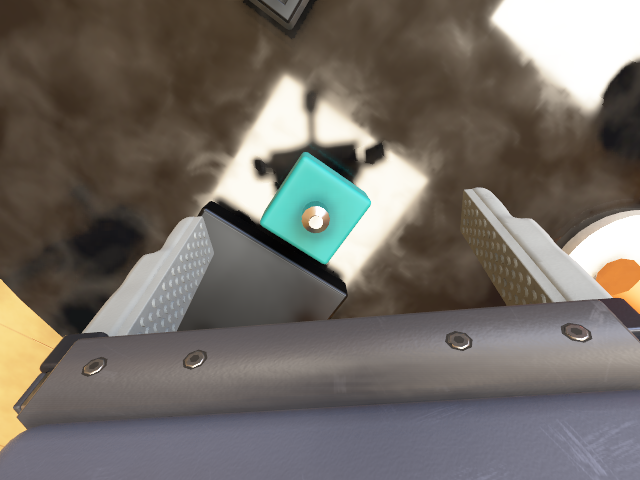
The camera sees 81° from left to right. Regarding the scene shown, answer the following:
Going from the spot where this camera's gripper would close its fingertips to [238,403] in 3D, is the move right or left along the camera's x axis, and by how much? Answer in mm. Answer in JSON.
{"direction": "left", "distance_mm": 19}

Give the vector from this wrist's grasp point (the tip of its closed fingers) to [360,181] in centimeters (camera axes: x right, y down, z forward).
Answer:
(2.3, -3.4, 10.0)

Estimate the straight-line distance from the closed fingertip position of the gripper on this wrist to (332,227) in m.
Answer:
0.061

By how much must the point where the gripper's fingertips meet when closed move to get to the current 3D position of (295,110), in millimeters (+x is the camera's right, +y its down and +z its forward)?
(-21, -78, 83)

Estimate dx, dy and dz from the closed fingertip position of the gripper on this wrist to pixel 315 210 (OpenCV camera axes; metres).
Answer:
(-0.008, -0.009, 0.042)

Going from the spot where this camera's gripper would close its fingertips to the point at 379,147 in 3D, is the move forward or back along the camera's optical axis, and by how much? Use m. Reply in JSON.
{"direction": "forward", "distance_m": 0.092}

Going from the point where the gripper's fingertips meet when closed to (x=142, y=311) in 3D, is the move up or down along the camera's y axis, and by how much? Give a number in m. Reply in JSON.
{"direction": "down", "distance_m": 0.029}

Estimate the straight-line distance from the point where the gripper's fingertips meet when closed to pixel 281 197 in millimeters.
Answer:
63

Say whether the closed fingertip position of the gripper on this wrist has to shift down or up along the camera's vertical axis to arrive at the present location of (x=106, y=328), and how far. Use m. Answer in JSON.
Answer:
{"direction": "down", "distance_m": 0.032}

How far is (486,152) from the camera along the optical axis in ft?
0.850

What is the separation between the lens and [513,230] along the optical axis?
4.75 inches

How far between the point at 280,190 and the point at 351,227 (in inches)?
1.88

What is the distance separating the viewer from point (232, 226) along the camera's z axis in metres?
0.250

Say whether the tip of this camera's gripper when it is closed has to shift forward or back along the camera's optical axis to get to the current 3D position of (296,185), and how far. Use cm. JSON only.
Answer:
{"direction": "forward", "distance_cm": 5.1}

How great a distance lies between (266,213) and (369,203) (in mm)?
61

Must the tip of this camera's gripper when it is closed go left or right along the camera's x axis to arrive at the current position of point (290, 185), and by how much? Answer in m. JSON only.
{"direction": "left", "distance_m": 0.022}

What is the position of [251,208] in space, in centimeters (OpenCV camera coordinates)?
(-4.9, -2.3, 26.8)

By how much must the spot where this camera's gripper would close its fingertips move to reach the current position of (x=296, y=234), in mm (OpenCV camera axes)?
(-19, 4, 62)

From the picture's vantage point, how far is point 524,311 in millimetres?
73

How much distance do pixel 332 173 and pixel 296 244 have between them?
1.89 inches
